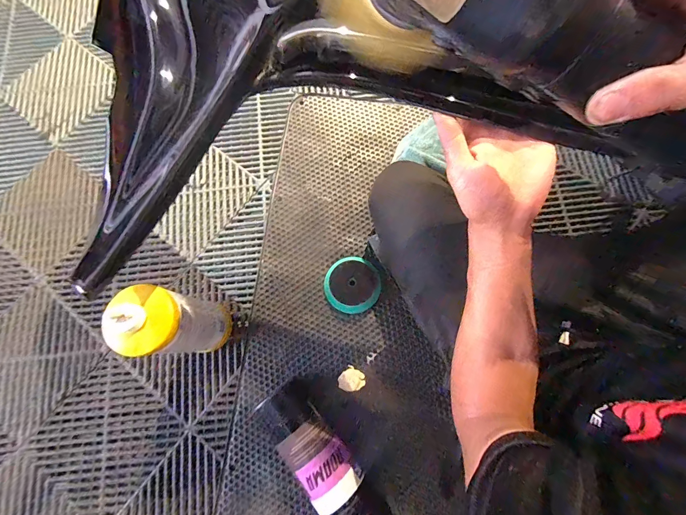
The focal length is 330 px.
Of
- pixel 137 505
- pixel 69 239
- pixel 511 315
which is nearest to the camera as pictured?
pixel 511 315

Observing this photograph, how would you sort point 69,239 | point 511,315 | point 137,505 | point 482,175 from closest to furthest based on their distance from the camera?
point 482,175, point 511,315, point 137,505, point 69,239

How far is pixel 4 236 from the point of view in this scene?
0.644 metres

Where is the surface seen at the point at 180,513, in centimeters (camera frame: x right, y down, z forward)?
(-25.4, 39.9, 52.2)

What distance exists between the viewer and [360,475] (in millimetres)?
466

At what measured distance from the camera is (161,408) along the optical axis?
1.843 feet

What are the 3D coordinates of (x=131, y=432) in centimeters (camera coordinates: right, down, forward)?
(-35.0, 29.0, 55.4)

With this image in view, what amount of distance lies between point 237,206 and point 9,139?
505 millimetres

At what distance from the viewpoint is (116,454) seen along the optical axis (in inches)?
21.49

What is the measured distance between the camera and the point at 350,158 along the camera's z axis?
653 mm

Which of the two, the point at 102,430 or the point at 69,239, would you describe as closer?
the point at 102,430

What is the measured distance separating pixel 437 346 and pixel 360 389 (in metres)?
0.144

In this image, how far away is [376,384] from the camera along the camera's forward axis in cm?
55.2

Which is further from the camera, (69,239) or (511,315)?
(69,239)

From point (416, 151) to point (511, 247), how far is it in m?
0.328

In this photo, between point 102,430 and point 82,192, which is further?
point 82,192

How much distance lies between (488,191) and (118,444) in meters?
0.668

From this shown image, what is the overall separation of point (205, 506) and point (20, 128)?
80.7 centimetres

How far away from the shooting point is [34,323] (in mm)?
599

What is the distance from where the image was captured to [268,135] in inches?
26.64

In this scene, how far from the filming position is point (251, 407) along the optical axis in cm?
54.5

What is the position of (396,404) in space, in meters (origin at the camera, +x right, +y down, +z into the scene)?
(0.086, 0.236, 0.537)

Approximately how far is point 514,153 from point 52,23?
1024 millimetres
